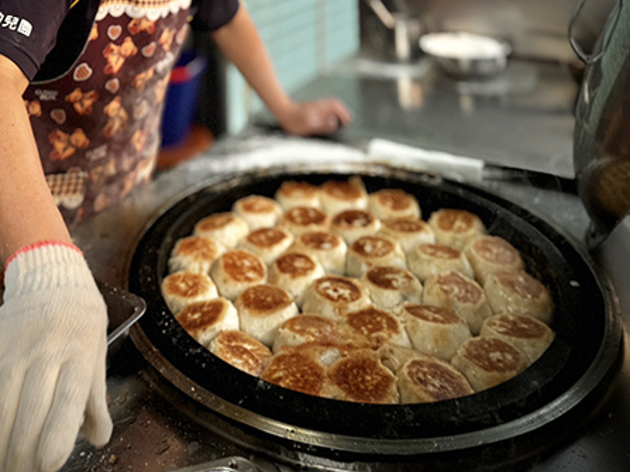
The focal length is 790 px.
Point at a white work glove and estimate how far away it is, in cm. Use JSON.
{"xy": [41, 368], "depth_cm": 71.2}
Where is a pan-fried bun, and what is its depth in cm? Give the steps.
Pixel: (362, 379)
Opposite edges: (327, 372), (396, 388)
Size in pixels = √((396 − 327)² + (388 − 372)²) = 71 px
True size ≈ 8.5 cm
Distance from the camera = focal length × true size / size in pixels = 790 × 8.5 / 71 = 94.6 cm
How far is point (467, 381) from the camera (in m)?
0.963
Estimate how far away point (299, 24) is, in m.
2.588
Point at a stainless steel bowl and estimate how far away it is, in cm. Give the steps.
Pixel: (467, 54)
Opposite edges: (420, 45), (506, 59)
Size in pixels = √((506 − 420)² + (59 − 45)²) = 87 px
True size ≈ 23.3 cm
Distance from the camera = focal length × true size / size in pixels = 790 × 23.3 / 87 = 211.6 cm
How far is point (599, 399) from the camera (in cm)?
90.6
